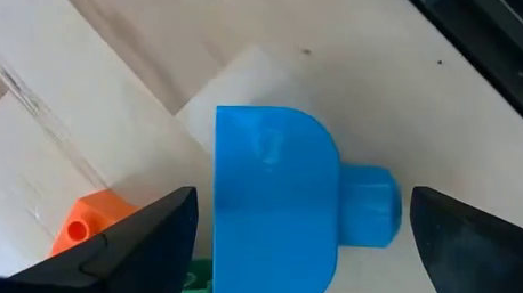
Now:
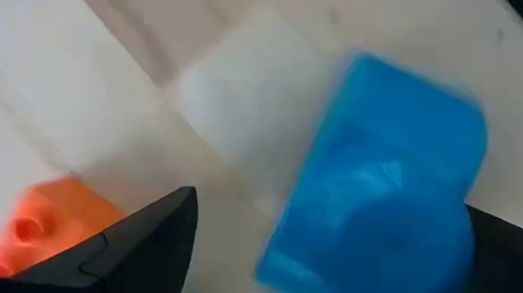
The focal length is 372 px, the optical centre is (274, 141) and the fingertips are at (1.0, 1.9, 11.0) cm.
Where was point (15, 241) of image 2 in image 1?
[68, 239]
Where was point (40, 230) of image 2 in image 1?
[86, 231]
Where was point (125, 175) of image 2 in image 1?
[146, 185]
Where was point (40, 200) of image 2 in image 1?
[85, 206]
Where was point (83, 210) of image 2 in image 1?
[118, 214]
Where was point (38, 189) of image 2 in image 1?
[82, 198]
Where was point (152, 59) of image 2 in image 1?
[166, 92]
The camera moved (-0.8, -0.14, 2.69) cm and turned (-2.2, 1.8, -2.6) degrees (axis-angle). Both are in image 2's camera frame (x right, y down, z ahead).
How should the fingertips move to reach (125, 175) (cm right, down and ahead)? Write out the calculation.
Match in image 1: (146, 185)
Lens distortion: small, but the shift is too small to rely on once the turn is undone
Depth ≈ 11.5 cm
Right of the camera = (x − centre x) × depth ÷ focal length = (125 − 274) × 11.5 ÷ 372 = -4.6 cm
Down from the camera = (y − centre y) × depth ÷ focal length = (175 − 141) × 11.5 ÷ 372 = 1.1 cm
From the fingertips = (right, down, depth) − fingertips = (-4.6, 1.1, 11.5) − (1.0, 1.9, 11.0) = (-5.6, -0.8, 0.5) cm
If I closed now, would that point be between the fingertips? no
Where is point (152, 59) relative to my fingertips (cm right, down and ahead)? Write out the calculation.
Match in image 1: (166, 92)
Lens distortion: small
Corrected for the turn = (166, 92) rotated by (2.2, -1.8, 2.6) degrees = (155, 72)
Shift in y = 72 − 59 = 13 px
Pixels from centre = 72 − 141 = -69 px
Depth = (focal length × move down − pixels from centre × move ahead) ÷ shift = (372 × (-0.14) − (-69) × 2.69) ÷ 13 = (-52.08 − (-185.61)) ÷ 13 = 133.53 ÷ 13 = 10.3 cm
Right of the camera = (x − centre x) × depth ÷ focal length = (152 − 274) × 10.3 ÷ 372 = -3.4 cm
Down from the camera = (y − centre y) × depth ÷ focal length = (59 − 141) × 10.3 ÷ 372 = -2.3 cm
From the fingertips = (right, down, depth) − fingertips = (-3.4, -2.3, 10.3) − (1.0, 1.9, 11.0) = (-4.4, -4.2, -0.7) cm
If I closed now, would that point be between the fingertips? no
